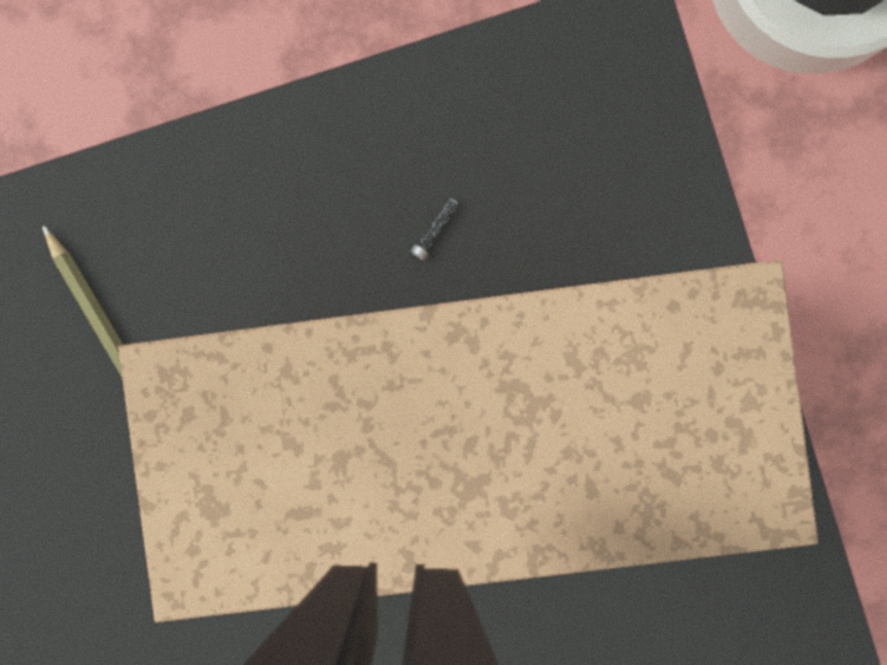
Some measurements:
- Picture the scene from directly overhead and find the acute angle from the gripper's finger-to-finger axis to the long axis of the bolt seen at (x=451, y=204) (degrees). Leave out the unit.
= 57
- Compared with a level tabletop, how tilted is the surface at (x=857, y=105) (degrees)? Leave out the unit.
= 0
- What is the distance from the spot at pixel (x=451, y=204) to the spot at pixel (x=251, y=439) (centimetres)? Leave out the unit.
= 15.0
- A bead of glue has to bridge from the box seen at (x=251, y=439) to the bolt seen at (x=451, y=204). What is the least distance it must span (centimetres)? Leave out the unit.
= 2.4
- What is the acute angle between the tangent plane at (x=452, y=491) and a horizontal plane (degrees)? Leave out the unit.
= 0
